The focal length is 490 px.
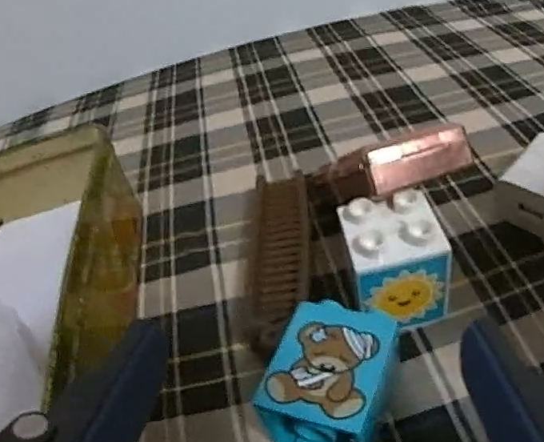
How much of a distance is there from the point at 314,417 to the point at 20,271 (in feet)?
0.582

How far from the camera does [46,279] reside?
217mm

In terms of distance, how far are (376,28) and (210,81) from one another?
0.470ft

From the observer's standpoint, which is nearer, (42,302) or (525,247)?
(525,247)

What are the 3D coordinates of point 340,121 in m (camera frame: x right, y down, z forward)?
(0.039, -0.057, 0.276)

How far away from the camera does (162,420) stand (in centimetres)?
15.7

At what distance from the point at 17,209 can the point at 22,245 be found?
28 millimetres

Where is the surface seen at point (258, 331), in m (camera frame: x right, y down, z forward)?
(-0.005, 0.037, 0.163)

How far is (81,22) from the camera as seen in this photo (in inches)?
14.20

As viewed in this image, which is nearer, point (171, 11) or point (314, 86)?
point (314, 86)

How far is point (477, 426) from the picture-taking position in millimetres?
131

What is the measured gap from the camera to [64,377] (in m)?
0.123

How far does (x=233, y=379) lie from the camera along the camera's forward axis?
164mm

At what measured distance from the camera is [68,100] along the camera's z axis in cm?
39.8

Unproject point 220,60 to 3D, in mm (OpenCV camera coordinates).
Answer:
(-43, -130, 382)

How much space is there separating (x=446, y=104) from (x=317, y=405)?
208 mm

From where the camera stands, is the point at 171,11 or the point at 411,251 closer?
the point at 411,251

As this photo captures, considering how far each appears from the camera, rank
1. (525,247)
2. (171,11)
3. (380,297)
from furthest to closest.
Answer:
(171,11), (525,247), (380,297)

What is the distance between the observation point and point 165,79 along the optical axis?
0.379 m

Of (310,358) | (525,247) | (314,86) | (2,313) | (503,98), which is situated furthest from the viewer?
(314,86)

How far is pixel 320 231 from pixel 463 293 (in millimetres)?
67

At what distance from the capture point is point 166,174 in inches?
10.64

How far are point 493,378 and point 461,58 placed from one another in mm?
283
